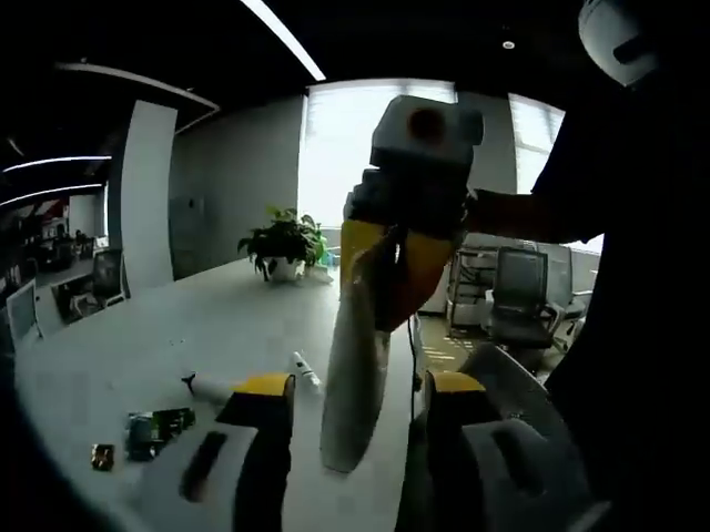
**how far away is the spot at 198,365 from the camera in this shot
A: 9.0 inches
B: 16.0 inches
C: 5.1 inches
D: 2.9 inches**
B

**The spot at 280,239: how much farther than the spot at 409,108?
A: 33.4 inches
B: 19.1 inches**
A

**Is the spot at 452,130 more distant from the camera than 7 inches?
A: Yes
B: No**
B

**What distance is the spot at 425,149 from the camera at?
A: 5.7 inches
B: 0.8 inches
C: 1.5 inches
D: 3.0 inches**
A

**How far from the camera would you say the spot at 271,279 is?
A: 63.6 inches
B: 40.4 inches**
B

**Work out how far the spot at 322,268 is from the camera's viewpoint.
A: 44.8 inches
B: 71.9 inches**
A

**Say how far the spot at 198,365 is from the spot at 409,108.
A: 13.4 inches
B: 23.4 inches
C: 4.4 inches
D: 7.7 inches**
B

